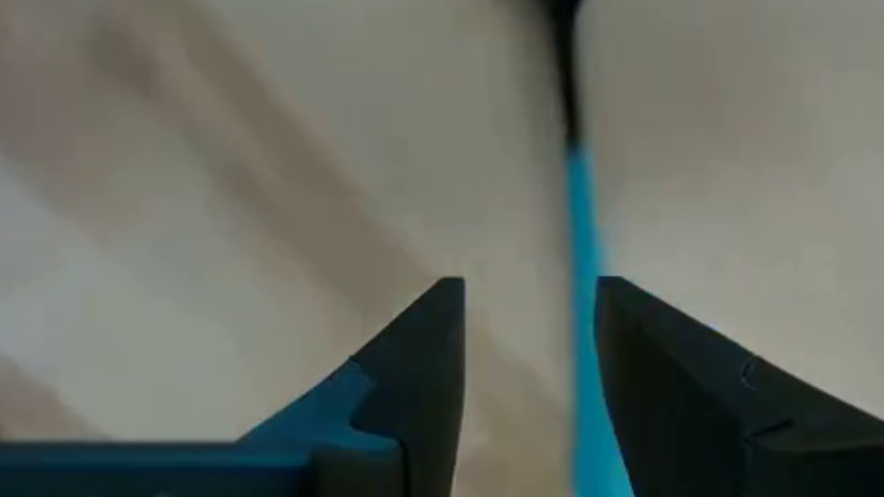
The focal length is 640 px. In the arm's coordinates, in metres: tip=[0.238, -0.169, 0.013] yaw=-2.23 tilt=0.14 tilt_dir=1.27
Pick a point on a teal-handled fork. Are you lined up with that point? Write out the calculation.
Teal-handled fork: pixel (575, 164)
Spot straight below the gripper: (550, 260)
Error right in the picture ≈ 0.003 m
Error up in the picture ≈ 0.020 m
Picture right, in the arm's axes = (cos(yaw), sin(yaw)) = (cos(-2.23), sin(-2.23)) = (-0.612, -0.790)
Picture up, in the arm's axes = (-sin(yaw), cos(yaw)) = (0.790, -0.612)
Move = error right · picture right + error up · picture up = 0.003 · (-0.612, -0.790) + 0.020 · (0.790, -0.612) = (0.014, -0.015) m
Target = tip + move = (0.238, -0.169) + (0.014, -0.015) = (0.252, -0.184) m
Length of the move = √(0.014² + (-0.015)²) = 0.021 m
Lined up (within 0.02 m)? 0.021 ≥ 0.02, so no
